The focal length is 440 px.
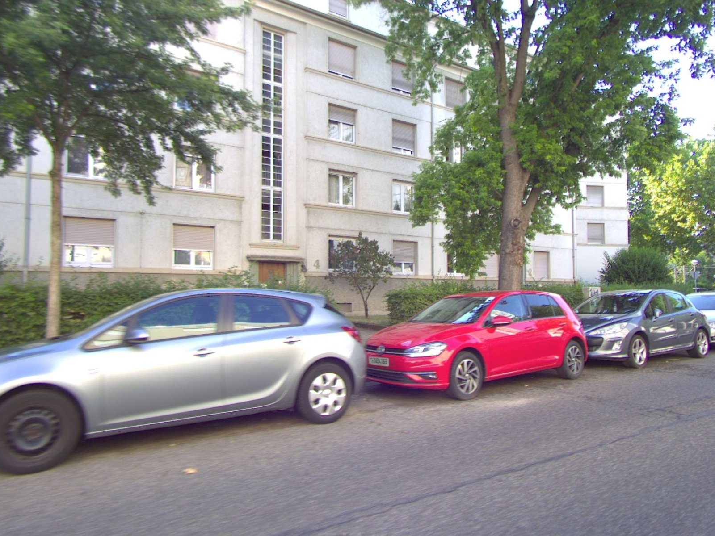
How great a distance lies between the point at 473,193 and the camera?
1410cm

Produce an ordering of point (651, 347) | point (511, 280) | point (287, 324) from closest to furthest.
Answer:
point (287, 324)
point (651, 347)
point (511, 280)

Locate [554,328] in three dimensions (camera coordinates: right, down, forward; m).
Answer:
(3.19, 0.95, 7.24)

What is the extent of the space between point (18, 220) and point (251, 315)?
42.4ft

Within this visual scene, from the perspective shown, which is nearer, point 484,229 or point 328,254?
point 484,229

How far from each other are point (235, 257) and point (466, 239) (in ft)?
30.1

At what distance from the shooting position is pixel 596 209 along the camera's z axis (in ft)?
123

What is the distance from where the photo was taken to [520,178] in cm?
1423

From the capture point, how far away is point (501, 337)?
6.43m

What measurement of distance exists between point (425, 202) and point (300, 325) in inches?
409

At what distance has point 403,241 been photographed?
23022 millimetres

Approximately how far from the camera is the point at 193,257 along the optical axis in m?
17.3

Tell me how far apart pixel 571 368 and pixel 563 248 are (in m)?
25.2

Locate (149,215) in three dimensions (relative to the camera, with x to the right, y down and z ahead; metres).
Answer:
(-7.77, -1.91, 16.22)

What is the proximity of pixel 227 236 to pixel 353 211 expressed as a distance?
247 inches

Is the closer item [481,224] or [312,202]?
[481,224]

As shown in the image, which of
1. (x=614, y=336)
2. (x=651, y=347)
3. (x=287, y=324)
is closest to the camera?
(x=287, y=324)

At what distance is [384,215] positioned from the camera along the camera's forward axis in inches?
871

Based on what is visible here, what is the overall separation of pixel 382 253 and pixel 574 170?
24.2 feet

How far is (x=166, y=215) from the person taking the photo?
1652 centimetres

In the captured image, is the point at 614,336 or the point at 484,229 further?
the point at 484,229

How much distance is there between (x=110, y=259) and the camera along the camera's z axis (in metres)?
15.7

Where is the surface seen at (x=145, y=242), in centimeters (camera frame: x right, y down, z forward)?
(-790, -92, 1611)
